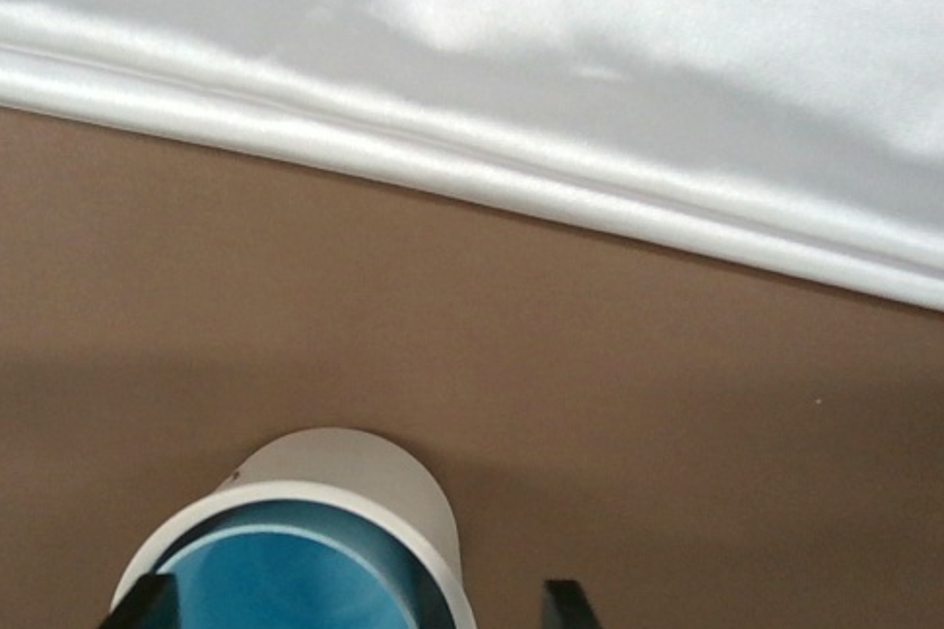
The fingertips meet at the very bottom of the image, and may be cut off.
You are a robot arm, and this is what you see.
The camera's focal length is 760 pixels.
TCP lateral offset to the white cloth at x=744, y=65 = Right 12 cm
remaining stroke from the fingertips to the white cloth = 9 cm
